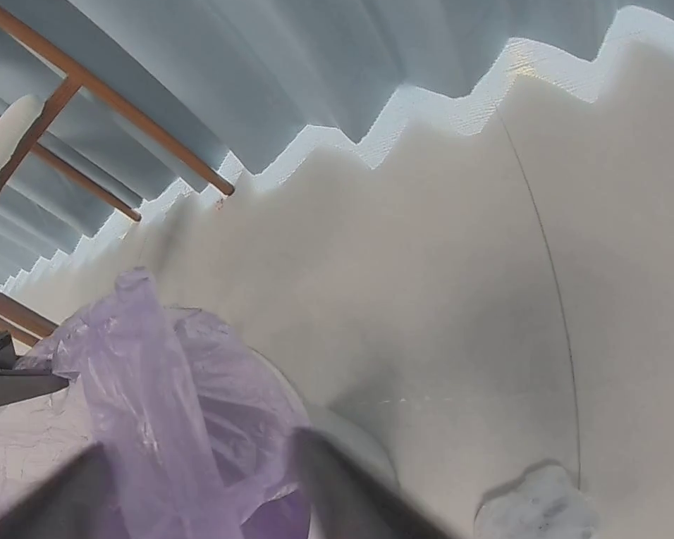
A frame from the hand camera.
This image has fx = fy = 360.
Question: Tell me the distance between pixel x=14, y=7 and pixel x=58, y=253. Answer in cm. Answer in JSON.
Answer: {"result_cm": 98.8}

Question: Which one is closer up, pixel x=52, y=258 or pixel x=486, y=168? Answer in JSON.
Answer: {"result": "pixel x=486, y=168"}

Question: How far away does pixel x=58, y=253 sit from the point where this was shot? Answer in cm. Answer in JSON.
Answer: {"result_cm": 106.1}

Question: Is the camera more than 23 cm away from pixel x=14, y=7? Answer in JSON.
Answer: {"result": true}

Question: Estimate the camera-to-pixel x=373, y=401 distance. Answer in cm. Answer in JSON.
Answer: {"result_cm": 42.5}

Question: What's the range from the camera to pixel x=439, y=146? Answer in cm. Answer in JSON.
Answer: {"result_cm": 54.0}

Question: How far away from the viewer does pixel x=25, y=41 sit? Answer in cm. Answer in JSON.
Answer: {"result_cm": 33.9}

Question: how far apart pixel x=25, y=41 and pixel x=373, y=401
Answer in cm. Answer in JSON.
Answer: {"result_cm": 68.7}

